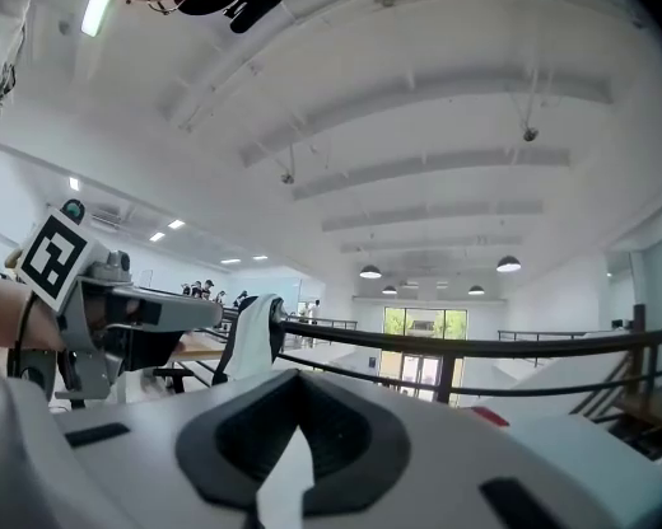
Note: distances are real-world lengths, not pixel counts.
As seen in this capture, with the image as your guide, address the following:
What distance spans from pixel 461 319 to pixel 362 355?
11.242ft

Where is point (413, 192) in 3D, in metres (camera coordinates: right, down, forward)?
(1.756, -1.532, 3.910)

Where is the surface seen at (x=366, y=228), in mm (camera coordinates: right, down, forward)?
(930, -962, 5091)

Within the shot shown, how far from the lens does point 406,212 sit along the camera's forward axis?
178.35 inches

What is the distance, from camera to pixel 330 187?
377.7 centimetres

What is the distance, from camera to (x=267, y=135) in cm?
259.1

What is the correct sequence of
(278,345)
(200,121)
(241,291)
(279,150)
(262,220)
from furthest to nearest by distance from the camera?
(241,291) → (262,220) → (279,150) → (200,121) → (278,345)

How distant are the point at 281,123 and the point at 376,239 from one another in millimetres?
4087

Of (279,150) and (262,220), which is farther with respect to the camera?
(262,220)

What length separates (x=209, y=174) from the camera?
263.9 centimetres

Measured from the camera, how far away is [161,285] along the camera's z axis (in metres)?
4.30

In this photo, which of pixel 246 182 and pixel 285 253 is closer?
pixel 246 182

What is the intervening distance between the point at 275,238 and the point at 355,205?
202.7 centimetres

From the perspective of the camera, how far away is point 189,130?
6.758 feet

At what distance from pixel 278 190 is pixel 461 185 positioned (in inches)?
147.22

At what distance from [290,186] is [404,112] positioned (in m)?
2.46

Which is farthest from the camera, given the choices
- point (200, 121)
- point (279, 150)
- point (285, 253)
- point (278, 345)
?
point (285, 253)

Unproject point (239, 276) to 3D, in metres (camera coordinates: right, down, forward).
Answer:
(-2.809, 0.353, 5.544)

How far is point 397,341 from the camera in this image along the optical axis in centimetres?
86.3

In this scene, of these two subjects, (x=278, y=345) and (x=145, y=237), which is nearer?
(x=278, y=345)

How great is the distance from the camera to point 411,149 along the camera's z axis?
9.639 feet

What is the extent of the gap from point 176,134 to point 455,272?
7.54 meters

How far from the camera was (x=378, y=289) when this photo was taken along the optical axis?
6.42 m
